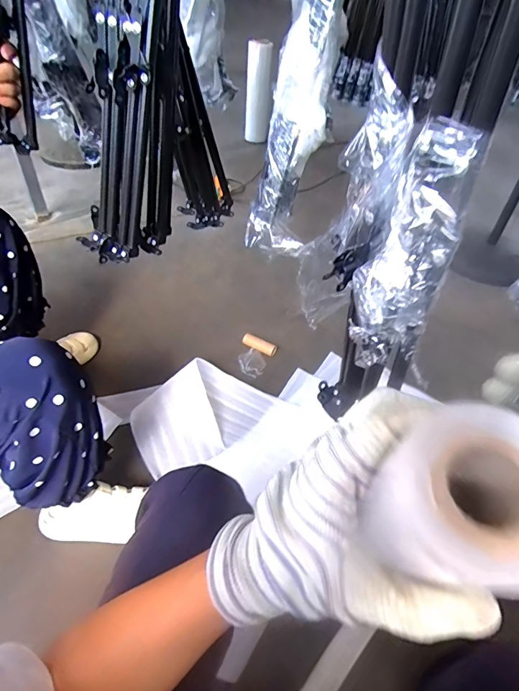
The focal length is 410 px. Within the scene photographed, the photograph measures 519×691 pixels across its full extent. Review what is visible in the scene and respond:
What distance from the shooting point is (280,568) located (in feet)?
0.612

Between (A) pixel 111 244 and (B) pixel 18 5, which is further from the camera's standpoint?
(B) pixel 18 5

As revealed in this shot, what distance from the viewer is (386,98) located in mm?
206

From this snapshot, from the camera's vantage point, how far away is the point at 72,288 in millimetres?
1253

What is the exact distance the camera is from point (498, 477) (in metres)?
0.124

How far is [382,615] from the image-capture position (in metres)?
0.158

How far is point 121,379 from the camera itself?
46.61 inches

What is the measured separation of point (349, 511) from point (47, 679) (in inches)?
8.67

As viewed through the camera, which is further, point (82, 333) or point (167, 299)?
point (167, 299)

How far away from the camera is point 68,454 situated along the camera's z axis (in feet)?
1.900

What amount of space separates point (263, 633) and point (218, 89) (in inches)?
41.93

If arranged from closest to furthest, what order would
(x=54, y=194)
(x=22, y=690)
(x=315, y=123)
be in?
(x=22, y=690) → (x=315, y=123) → (x=54, y=194)

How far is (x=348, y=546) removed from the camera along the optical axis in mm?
171

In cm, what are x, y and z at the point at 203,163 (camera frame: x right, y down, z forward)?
(-8.0, -25.8, 57.8)

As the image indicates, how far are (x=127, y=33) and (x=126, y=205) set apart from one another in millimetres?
136

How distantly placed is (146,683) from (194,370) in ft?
2.530

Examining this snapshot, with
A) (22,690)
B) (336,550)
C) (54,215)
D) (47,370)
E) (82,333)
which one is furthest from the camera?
(54,215)

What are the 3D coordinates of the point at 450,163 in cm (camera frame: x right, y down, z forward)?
(8.8, -8.4, 18.7)

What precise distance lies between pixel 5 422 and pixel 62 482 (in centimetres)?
14.2

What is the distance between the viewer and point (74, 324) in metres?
1.197

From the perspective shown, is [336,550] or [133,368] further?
[133,368]

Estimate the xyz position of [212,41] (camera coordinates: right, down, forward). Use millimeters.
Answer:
(-78, -504, 676)

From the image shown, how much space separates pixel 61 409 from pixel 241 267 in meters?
0.996
